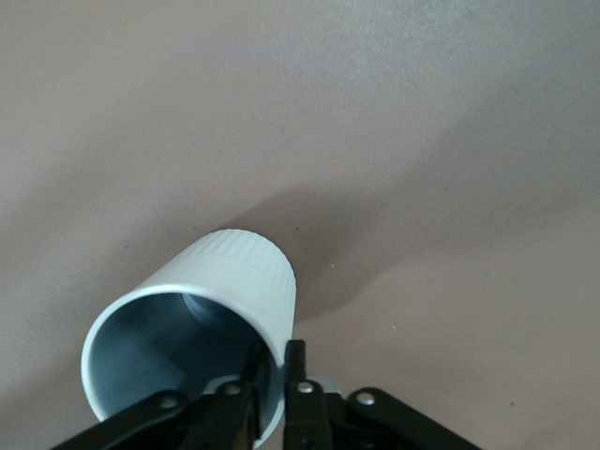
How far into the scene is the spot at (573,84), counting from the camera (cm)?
19.3 centimeters

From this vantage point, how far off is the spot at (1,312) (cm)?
23.5 centimeters

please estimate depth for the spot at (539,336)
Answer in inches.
9.0 inches

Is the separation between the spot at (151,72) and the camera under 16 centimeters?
No

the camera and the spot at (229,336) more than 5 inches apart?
Yes

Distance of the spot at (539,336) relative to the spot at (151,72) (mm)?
282 millimeters

